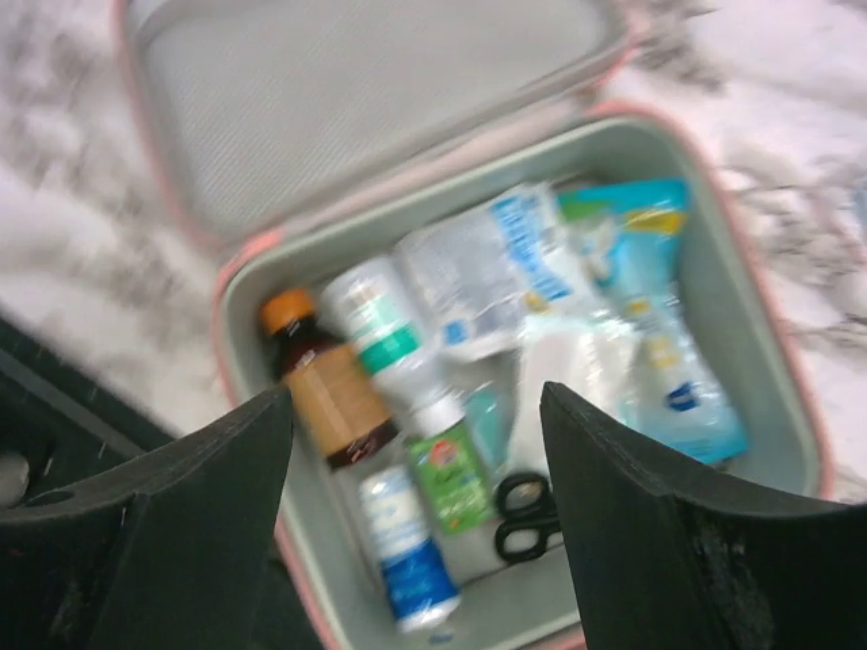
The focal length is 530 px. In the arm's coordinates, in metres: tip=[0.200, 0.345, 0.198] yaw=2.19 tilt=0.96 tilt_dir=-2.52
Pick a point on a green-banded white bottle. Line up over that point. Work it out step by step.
Green-banded white bottle: at (373, 318)
Where the gripper would land: (425, 388)
Offset right in the picture ≈ -0.027 m
Offset up in the picture ≈ 0.036 m
Picture right, in the arm's axes = (cos(yaw), sin(yaw)) = (cos(2.19), sin(2.19)) = (-0.580, 0.814)
Picture up, in the arm's axes = (-sin(yaw), cos(yaw)) = (-0.814, -0.580)
Move = offset right * picture right + offset up * picture up = -0.027 * (-0.580, 0.814) + 0.036 * (-0.814, -0.580) = (-0.014, -0.043) m
New position = tip + move = (0.200, 0.345) + (-0.014, -0.043) = (0.186, 0.302) m
Length of the move = sqrt((-0.014)^2 + (-0.043)^2) = 0.045 m
Lined up to begin with (within 0.02 m)? 0.045 >= 0.02, so no
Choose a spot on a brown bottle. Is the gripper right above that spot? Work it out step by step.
Brown bottle: at (325, 393)
Where the gripper would land: (425, 388)
Offset right in the picture ≈ -0.052 m
Offset up in the picture ≈ -0.002 m
Picture right, in the arm's axes = (cos(yaw), sin(yaw)) = (cos(2.19), sin(2.19)) = (-0.580, 0.814)
Picture up, in the arm's axes = (-sin(yaw), cos(yaw)) = (-0.814, -0.580)
Move = offset right * picture right + offset up * picture up = -0.052 * (-0.580, 0.814) + (-0.002) * (-0.814, -0.580) = (0.032, -0.041) m
New position = tip + move = (0.200, 0.345) + (0.032, -0.041) = (0.232, 0.304) m
Length of the move = sqrt(0.032^2 + (-0.041)^2) = 0.052 m
Lined up (within 0.02 m)? 0.052 >= 0.02, so no
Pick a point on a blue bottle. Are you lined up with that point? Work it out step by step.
Blue bottle: at (407, 553)
Where the gripper would land: (425, 388)
Offset right in the picture ≈ -0.010 m
Offset up in the picture ≈ -0.086 m
Picture right, in the arm's axes = (cos(yaw), sin(yaw)) = (cos(2.19), sin(2.19)) = (-0.580, 0.814)
Picture up, in the arm's axes = (-sin(yaw), cos(yaw)) = (-0.814, -0.580)
Move = offset right * picture right + offset up * picture up = -0.010 * (-0.580, 0.814) + (-0.086) * (-0.814, -0.580) = (0.076, 0.042) m
New position = tip + move = (0.200, 0.345) + (0.076, 0.042) = (0.276, 0.387) m
Length of the move = sqrt(0.076^2 + 0.042^2) = 0.087 m
Lined up (within 0.02 m)? 0.087 >= 0.02, so no
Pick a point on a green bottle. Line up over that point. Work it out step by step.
Green bottle: at (450, 471)
Where the gripper would land: (425, 388)
Offset right in the picture ≈ 0.014 m
Offset up in the picture ≈ -0.046 m
Picture right, in the arm's axes = (cos(yaw), sin(yaw)) = (cos(2.19), sin(2.19)) = (-0.580, 0.814)
Picture up, in the arm's axes = (-sin(yaw), cos(yaw)) = (-0.814, -0.580)
Move = offset right * picture right + offset up * picture up = 0.014 * (-0.580, 0.814) + (-0.046) * (-0.814, -0.580) = (0.029, 0.038) m
New position = tip + move = (0.200, 0.345) + (0.029, 0.038) = (0.229, 0.383) m
Length of the move = sqrt(0.029^2 + 0.038^2) = 0.048 m
Lined up to begin with (within 0.02 m)? 0.048 >= 0.02, so no
